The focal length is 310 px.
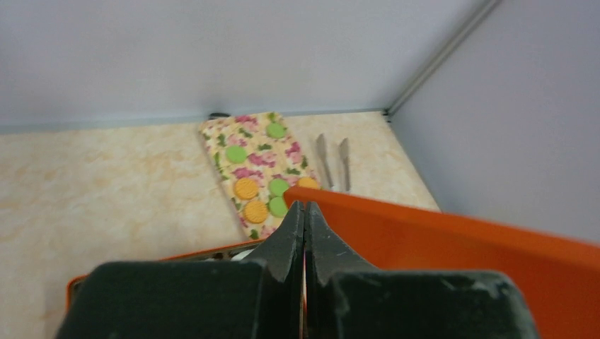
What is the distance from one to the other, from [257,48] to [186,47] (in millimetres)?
134

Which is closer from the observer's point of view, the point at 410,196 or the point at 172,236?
the point at 172,236

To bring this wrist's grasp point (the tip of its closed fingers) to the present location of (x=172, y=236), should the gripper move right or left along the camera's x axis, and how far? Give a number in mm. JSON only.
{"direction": "left", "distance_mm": 229}

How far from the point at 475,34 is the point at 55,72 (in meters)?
0.90

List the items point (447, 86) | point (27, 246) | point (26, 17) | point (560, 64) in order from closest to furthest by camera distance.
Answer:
point (26, 17) → point (27, 246) → point (560, 64) → point (447, 86)

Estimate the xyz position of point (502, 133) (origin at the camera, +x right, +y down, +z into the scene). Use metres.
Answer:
(0.494, -0.092, 0.759)

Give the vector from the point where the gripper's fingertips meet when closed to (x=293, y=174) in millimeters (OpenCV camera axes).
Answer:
(-25, -7, 554)

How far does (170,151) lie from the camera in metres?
0.61

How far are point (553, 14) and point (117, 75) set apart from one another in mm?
875

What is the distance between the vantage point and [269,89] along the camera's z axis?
711 millimetres

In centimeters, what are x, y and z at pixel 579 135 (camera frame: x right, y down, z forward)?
(57.6, -7.2, 63.4)

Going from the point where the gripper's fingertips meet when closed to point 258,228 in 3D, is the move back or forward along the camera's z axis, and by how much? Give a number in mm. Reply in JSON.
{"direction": "forward", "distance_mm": 446}

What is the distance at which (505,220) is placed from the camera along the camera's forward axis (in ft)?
2.56

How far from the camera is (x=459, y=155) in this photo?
0.86 metres

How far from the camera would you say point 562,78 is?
0.64 metres

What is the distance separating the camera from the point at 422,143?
959mm

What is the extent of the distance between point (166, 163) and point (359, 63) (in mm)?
509

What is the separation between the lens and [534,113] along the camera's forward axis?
69.4 centimetres

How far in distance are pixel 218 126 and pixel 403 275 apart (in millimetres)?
696

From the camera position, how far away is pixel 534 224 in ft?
2.38

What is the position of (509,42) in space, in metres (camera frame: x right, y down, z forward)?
(0.486, -0.301, 0.717)

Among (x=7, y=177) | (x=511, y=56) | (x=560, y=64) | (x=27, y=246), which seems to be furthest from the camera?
(x=511, y=56)

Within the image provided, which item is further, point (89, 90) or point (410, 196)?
point (410, 196)

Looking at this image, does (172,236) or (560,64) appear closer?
(172,236)

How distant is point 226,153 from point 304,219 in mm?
565

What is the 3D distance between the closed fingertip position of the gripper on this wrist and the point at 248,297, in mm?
118

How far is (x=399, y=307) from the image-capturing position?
0.03m
